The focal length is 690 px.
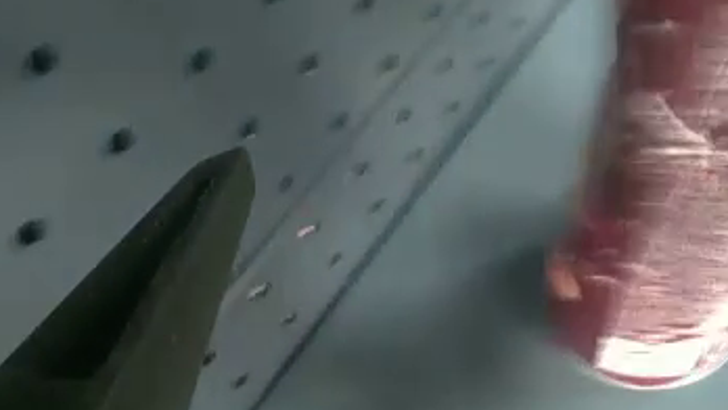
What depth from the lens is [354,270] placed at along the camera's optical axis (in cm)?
24.0

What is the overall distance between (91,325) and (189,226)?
0.069 feet

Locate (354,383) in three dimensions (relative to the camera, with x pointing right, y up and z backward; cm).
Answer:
(-0.2, -5.8, -22.3)

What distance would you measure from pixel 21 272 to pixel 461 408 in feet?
0.43

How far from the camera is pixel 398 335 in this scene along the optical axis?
0.23m

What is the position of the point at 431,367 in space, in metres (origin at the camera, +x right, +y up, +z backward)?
(0.023, -0.053, -0.222)

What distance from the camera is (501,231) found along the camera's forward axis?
9.50 inches

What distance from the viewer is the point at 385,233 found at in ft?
0.80

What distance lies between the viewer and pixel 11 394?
7.9 centimetres

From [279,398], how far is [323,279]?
0.133ft

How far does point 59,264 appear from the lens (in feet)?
0.48

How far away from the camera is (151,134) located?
5.87 inches

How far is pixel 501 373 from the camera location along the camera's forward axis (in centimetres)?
21.7

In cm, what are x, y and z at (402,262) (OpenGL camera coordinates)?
(1.4, -2.0, -24.1)

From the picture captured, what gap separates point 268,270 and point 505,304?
8.0 centimetres

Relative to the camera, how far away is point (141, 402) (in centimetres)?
8.6

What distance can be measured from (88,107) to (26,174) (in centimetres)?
1.6
